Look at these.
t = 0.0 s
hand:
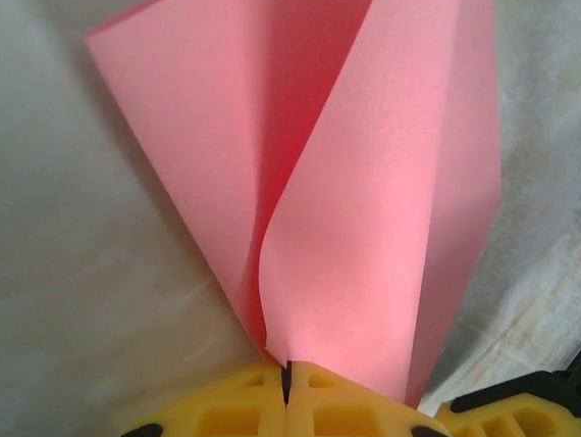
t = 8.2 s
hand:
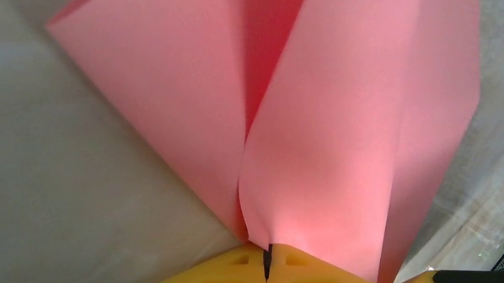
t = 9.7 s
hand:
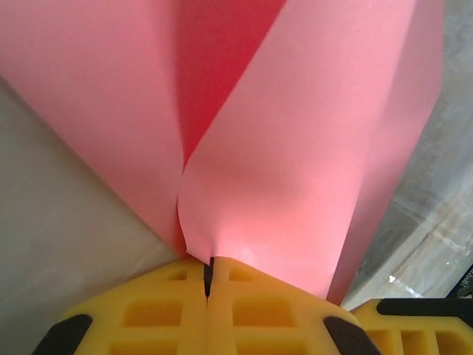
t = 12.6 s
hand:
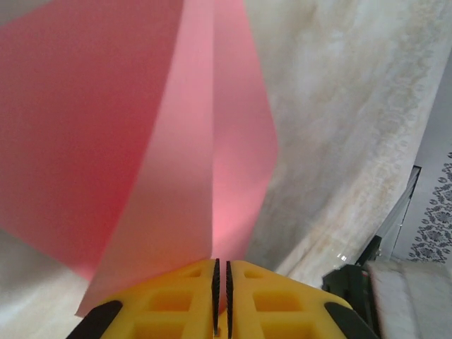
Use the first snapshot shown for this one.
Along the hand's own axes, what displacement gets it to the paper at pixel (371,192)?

2.0 cm right; 3.9 cm up; 2.3 cm forward

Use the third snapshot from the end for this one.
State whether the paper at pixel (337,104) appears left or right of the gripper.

right

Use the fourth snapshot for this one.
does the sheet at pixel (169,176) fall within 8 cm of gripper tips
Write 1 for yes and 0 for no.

1

